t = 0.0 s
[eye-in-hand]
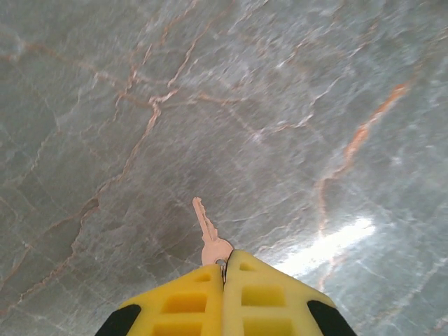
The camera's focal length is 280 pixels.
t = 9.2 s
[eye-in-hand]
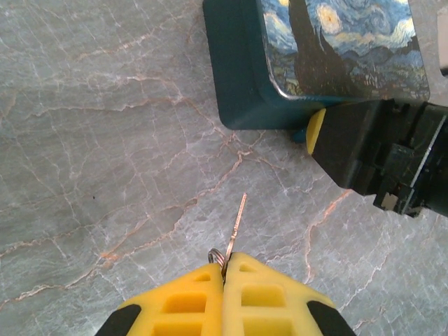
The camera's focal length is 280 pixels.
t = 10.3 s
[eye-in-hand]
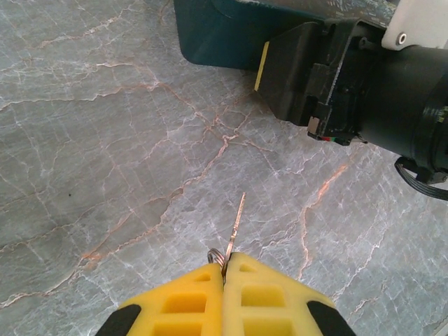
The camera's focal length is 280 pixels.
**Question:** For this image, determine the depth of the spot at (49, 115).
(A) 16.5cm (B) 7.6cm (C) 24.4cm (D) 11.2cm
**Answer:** (A)

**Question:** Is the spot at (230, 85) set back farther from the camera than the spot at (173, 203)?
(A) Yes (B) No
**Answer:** (A)

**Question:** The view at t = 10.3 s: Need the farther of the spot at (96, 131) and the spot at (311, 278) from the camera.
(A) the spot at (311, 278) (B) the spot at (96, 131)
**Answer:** (A)

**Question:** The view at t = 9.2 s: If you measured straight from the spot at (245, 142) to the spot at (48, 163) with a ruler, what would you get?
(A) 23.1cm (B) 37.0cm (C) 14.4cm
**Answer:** (C)

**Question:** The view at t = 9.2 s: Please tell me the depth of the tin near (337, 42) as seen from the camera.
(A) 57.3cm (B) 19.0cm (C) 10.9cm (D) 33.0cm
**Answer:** (B)

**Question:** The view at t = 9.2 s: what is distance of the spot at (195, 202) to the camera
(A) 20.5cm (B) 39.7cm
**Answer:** (A)

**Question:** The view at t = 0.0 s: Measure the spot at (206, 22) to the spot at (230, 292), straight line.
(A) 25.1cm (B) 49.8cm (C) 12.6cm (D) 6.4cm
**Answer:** (C)

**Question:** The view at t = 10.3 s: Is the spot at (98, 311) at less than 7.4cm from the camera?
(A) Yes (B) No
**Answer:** (B)

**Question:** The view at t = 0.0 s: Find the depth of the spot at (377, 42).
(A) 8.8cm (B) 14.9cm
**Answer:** (B)

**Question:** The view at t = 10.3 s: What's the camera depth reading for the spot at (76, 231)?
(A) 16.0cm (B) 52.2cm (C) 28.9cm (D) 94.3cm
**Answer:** (A)

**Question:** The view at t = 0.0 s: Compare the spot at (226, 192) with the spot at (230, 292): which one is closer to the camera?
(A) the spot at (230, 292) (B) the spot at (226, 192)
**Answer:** (A)

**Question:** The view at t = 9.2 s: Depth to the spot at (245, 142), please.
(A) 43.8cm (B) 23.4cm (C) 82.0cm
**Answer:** (B)

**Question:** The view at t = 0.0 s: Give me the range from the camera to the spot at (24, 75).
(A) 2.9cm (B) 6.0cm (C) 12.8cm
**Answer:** (C)

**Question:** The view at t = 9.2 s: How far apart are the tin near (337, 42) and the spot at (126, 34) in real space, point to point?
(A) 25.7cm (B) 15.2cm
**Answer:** (B)

